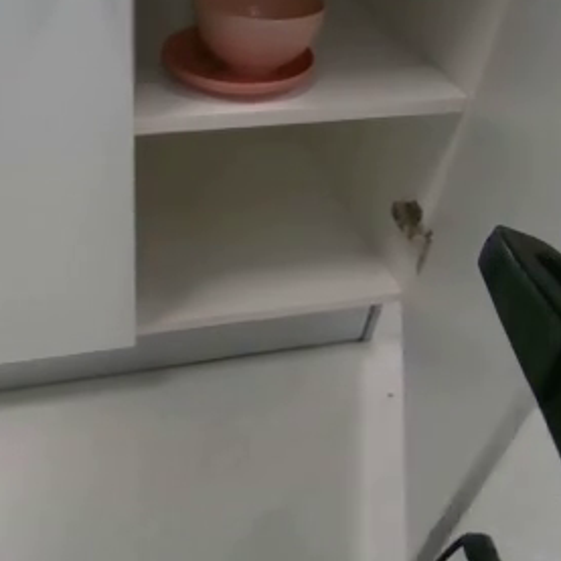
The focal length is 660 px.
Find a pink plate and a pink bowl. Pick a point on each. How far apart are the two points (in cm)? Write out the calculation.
Pink plate: pixel (197, 69), depth ≈ 69.0 cm
Pink bowl: pixel (246, 39), depth ≈ 66.8 cm
Offset across the image ≈ 5.4 cm
Depth offset = 69.0 - 66.8 = 2.2 cm
Total distance = sqrt(offset across the image^2 + depth offset^2) = sqrt(5.4^2 + 2.2^2) = 5.8 cm
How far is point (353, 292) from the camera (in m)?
0.89
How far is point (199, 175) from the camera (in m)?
1.03
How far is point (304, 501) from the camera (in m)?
0.79
